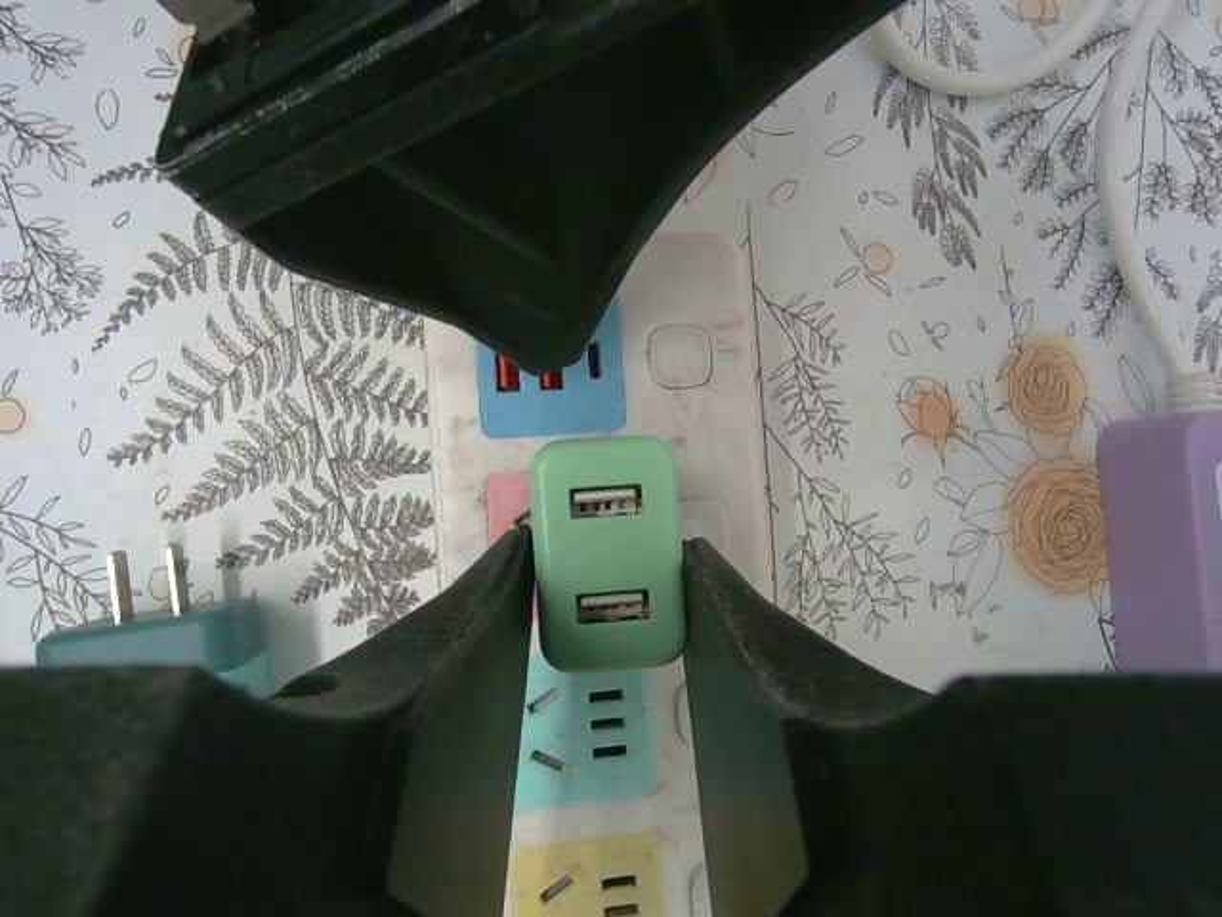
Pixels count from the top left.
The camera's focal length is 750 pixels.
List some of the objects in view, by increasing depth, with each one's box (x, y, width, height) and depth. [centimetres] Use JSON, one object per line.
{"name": "teal plug adapter", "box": [36, 544, 235, 153], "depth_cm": 16.8}
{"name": "white power strip", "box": [426, 233, 345, 684], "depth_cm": 18.0}
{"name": "purple power adapter", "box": [1098, 411, 124, 261], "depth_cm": 20.6}
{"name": "white cable", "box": [871, 0, 244, 97], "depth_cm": 22.0}
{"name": "white cable", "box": [1096, 0, 126, 413], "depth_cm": 23.1}

